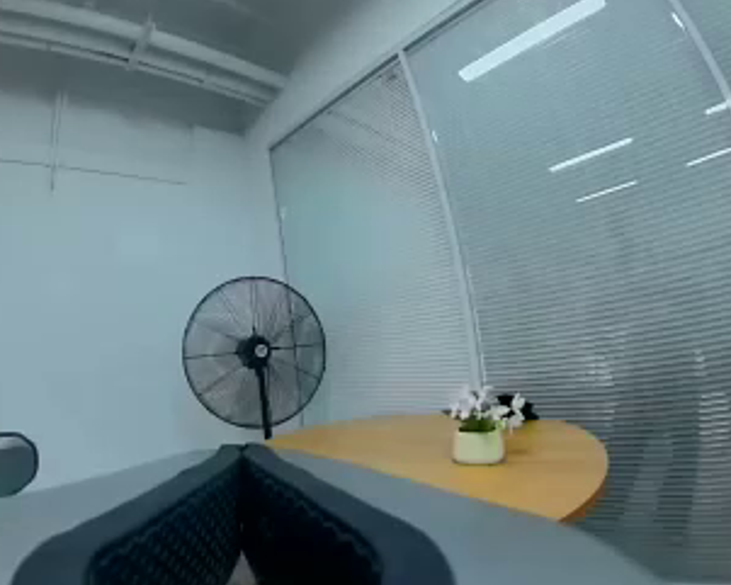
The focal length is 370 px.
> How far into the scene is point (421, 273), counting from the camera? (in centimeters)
170.0 cm.
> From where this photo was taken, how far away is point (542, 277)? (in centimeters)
138.7 cm.
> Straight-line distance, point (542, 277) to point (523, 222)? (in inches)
8.6 in.
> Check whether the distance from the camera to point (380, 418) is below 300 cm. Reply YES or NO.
YES.
